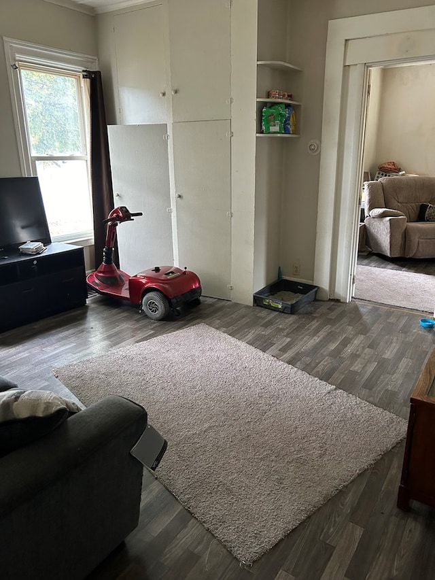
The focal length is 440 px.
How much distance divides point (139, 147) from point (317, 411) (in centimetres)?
322

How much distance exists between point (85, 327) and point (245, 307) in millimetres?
1492

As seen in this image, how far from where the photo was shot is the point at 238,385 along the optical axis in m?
2.89

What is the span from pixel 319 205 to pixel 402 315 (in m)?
1.27

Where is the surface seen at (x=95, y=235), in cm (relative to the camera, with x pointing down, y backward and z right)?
(-61, -499, -138)

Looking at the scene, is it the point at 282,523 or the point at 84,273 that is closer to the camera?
the point at 282,523

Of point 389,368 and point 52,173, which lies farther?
point 52,173

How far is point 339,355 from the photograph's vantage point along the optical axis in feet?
10.8

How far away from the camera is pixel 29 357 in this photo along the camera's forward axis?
330cm

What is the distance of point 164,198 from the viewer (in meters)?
4.54

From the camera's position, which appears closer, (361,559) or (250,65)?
(361,559)

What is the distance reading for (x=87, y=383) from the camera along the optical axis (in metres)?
2.90

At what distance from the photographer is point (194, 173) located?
14.0ft

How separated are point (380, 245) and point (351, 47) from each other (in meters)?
2.76

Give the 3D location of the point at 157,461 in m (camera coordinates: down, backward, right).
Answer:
(0.61, -1.58, -0.21)

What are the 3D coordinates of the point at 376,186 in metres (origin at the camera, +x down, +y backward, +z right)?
(-1.39, -5.95, 2.14)

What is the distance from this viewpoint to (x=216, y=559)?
169 centimetres

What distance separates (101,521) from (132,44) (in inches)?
176

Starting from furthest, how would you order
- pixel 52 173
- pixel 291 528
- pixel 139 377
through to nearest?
pixel 52 173, pixel 139 377, pixel 291 528

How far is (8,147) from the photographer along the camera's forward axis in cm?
409

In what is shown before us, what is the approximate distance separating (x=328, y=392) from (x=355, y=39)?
2.92m

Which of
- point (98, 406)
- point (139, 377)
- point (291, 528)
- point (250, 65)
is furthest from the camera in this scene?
point (250, 65)

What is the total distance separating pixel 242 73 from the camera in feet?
12.4
